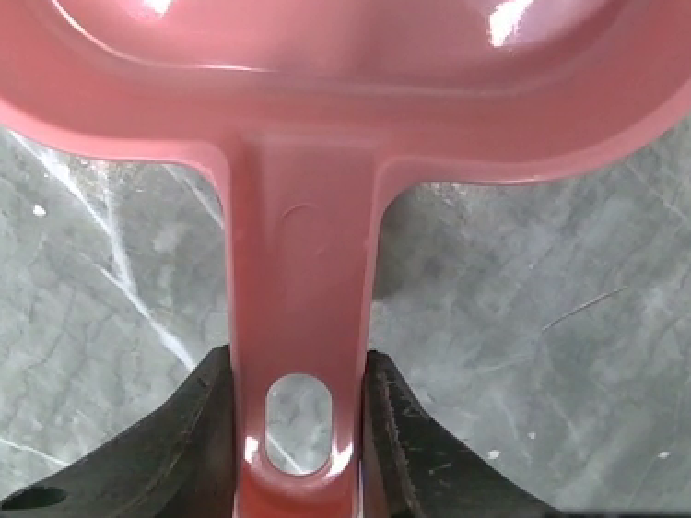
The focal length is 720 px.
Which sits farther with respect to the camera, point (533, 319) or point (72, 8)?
point (533, 319)

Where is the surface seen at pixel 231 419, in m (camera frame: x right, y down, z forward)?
(-0.019, 0.026, 0.117)

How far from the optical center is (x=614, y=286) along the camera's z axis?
16.7 centimetres

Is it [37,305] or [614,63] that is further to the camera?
[37,305]

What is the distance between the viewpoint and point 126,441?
0.093 metres

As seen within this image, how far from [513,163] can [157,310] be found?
0.303 ft

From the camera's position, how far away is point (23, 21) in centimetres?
13.5

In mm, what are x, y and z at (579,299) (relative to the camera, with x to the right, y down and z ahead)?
(54, 10, 168)

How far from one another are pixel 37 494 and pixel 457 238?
10.9 cm

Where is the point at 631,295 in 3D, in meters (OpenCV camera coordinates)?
(0.066, 0.009, 0.168)

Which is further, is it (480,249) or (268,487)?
(480,249)

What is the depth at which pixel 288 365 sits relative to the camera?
13.5cm

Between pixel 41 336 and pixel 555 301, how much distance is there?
0.403 feet

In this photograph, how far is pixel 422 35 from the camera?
0.142m

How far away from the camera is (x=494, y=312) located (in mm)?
169

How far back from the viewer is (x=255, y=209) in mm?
128

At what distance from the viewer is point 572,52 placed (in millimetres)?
139

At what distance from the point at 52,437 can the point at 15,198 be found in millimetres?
66

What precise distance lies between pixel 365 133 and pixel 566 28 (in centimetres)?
4.7

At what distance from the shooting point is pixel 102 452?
0.295ft

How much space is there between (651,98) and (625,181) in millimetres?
43
